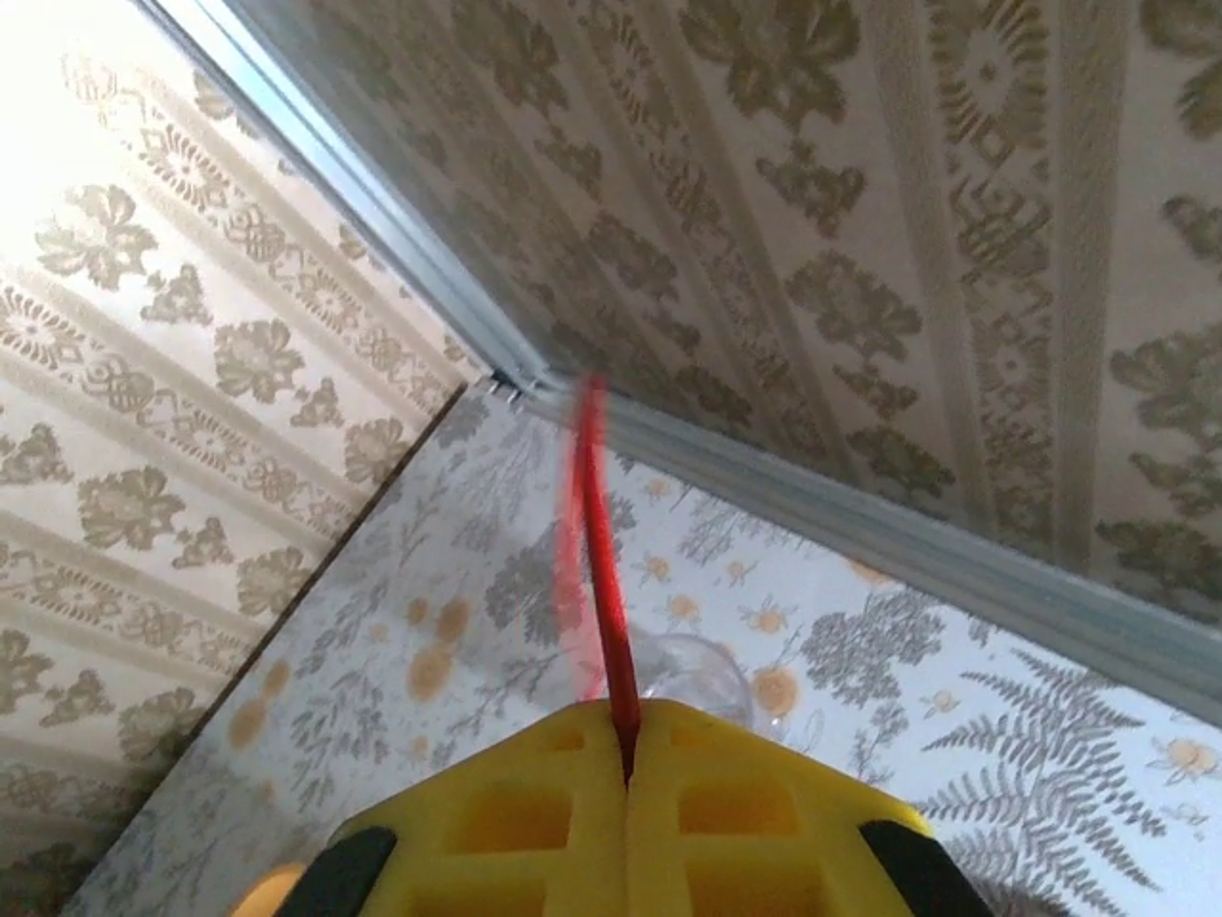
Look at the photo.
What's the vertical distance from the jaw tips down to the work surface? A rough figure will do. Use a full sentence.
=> To bring its tips level with the work surface, the hand must descend 331mm.
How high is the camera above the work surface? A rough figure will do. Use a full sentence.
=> The lens's height over the work surface is 419mm.
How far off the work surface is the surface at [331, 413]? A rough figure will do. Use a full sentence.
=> Measured up from the work surface, the surface at [331, 413] is at 82mm.
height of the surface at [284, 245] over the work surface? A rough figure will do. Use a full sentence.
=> Relative to the work surface, the height of the surface at [284, 245] is 201mm.
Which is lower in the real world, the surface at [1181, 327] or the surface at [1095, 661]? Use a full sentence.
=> Of the surface at [1181, 327] and the surface at [1095, 661], the surface at [1095, 661] is lower.
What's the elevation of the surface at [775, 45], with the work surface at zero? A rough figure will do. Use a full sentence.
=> Measured up from the work surface, the surface at [775, 45] is at 289mm.
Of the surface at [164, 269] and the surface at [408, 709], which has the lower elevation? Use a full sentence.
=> The one that's lower is the surface at [408, 709].
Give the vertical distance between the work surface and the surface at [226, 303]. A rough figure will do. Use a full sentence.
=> Relative to the work surface, the height of the surface at [226, 303] is 203mm.
